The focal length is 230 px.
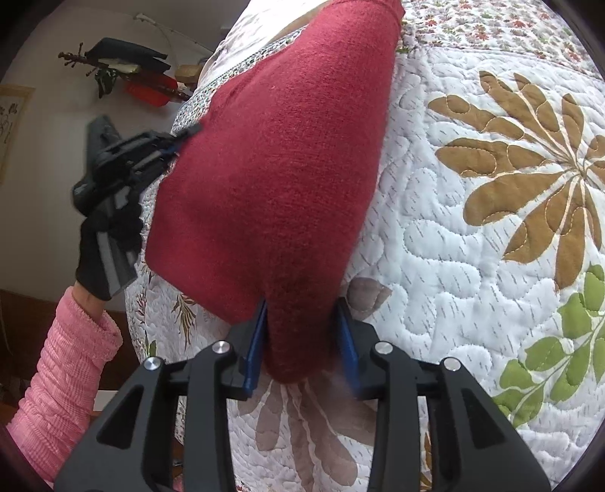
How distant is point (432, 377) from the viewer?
2.58 inches

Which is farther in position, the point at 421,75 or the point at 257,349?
the point at 421,75

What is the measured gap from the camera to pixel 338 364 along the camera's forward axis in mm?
119

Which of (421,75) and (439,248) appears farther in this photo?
(421,75)

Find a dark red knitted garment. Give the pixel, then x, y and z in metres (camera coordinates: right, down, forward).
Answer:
[276,182], at (-0.013, -0.032, 0.107)

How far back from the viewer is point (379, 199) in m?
0.129

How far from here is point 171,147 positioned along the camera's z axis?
0.758 ft

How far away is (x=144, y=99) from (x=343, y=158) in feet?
7.463

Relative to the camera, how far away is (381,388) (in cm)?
6.5

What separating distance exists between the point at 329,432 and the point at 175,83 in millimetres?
2345

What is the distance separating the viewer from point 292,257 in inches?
4.08

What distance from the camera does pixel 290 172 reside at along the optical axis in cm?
10.4

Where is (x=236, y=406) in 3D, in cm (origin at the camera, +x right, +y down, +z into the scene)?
(-6.8, 15.7, 18.6)

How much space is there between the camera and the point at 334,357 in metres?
0.122

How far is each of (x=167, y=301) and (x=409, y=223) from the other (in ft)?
1.101

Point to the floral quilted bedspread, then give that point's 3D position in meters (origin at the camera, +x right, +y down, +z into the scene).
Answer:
(473, 246), at (0.083, -0.001, 0.093)

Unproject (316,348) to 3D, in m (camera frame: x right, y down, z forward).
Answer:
(0.007, 0.053, 0.116)

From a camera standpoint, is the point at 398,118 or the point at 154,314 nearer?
the point at 398,118

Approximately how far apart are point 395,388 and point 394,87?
0.626 feet
